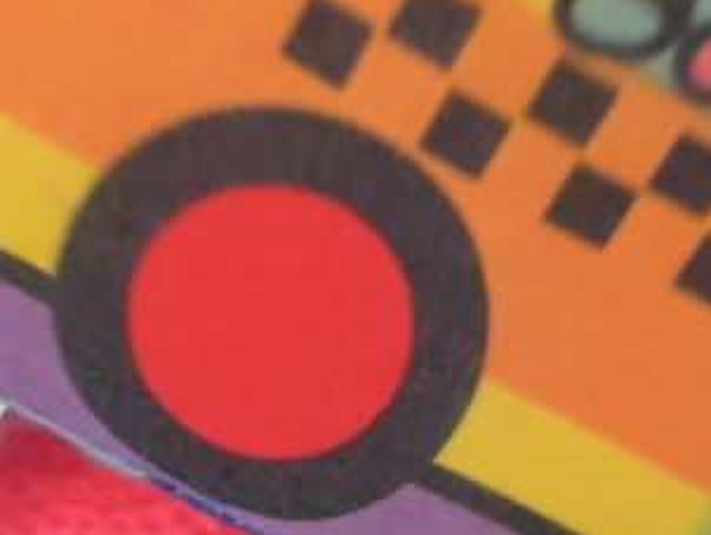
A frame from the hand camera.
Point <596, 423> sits 7.2 centimetres from the camera.
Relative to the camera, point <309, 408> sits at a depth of 7.3 centimetres.
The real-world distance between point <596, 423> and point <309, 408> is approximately 1.8 centimetres.
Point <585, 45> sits 6.6 centimetres from the camera.
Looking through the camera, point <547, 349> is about 7.1 centimetres away.
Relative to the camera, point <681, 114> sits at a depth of 6.7 centimetres.
